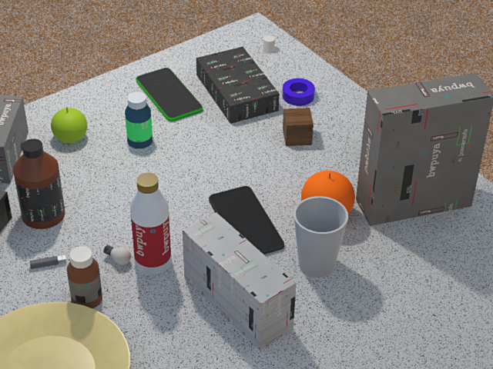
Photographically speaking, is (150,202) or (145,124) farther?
(145,124)

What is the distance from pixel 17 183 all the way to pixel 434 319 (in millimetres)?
641

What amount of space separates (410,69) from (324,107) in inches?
50.31

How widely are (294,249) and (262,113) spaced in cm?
33.0

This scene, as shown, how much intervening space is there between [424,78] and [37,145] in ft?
5.639

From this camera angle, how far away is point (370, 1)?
130.87 inches

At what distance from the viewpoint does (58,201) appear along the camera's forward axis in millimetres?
1584

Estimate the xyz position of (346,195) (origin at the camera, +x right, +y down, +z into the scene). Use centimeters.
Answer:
(15.0, 1.7, 157.1)

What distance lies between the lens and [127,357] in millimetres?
1389

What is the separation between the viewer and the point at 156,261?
1.514 metres

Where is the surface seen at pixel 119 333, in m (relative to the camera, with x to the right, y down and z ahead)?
(-0.172, 0.203, 1.420)

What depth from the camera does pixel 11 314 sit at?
144.3 cm

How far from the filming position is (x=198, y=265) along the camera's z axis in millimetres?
1470

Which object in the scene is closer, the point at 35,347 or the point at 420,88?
the point at 35,347

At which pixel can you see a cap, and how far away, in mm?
(269,44), 1942 mm

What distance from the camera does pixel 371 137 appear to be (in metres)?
1.530

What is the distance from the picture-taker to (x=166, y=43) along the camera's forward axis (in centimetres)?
313.8
